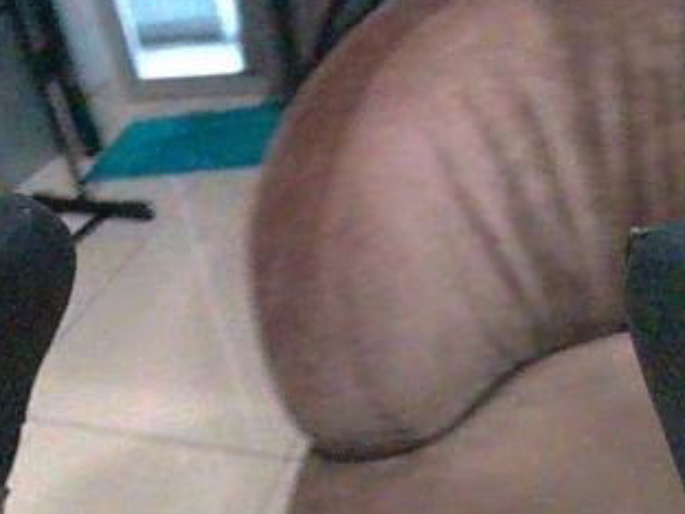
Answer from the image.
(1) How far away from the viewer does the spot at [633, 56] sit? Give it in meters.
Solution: approximately 0.764m
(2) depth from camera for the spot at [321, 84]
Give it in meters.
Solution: approximately 0.759m
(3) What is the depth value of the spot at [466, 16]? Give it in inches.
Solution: approximately 30.3in
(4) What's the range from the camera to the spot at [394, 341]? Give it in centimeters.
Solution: approximately 71.3cm
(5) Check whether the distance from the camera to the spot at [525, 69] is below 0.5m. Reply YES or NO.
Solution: NO
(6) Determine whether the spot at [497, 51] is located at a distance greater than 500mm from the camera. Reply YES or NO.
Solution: YES
